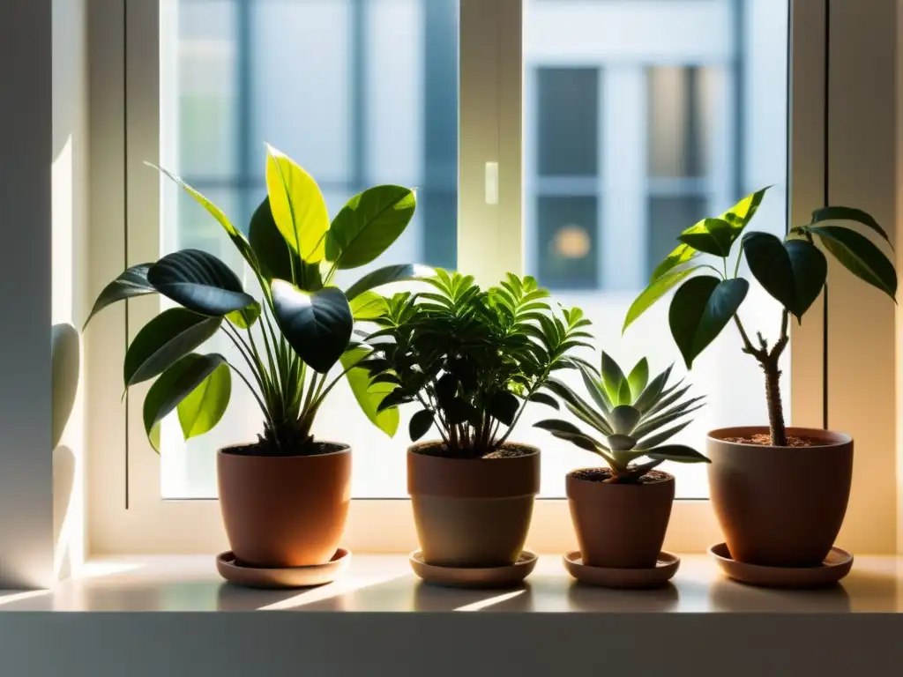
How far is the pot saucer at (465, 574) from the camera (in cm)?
145.7
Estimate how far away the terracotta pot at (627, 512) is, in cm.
145.8
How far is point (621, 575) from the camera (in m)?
1.463
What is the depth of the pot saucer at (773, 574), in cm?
145.7
